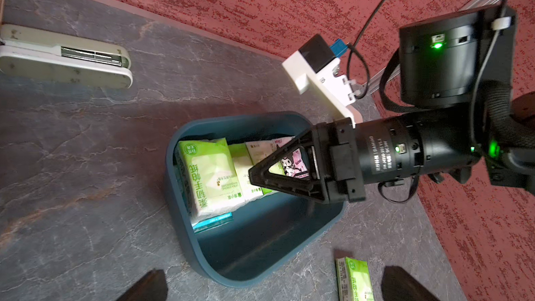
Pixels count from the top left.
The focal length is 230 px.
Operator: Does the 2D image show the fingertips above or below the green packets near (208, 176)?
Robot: below
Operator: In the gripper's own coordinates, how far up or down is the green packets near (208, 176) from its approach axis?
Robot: down 3.7 cm
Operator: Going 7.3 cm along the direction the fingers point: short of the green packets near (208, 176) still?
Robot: yes
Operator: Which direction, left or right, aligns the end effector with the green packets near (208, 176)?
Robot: left
